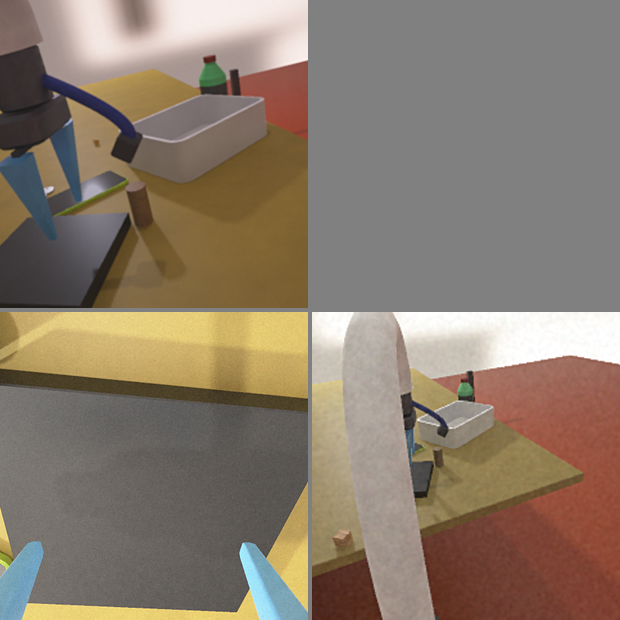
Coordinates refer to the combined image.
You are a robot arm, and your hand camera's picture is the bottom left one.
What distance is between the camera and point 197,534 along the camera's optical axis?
0.170m

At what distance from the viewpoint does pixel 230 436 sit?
13.1cm

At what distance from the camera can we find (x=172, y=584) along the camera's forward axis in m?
0.198

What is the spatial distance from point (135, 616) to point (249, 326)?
0.835 feet

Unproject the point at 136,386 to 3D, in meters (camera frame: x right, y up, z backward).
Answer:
(-0.008, 0.037, -0.130)

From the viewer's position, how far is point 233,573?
0.192 m

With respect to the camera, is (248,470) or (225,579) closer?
(248,470)

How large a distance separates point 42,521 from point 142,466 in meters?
0.070

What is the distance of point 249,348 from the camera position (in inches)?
5.09

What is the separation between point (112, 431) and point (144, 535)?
0.073 meters

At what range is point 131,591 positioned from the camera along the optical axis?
202 mm

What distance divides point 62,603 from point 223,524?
0.138 metres

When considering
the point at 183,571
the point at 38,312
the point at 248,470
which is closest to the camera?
the point at 38,312

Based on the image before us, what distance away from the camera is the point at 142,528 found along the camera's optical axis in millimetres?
165

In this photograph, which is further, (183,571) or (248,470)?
(183,571)

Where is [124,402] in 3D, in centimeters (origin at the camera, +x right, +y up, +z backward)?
(-1.3, 2.8, -12.0)

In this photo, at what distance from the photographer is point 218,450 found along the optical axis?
0.136 m
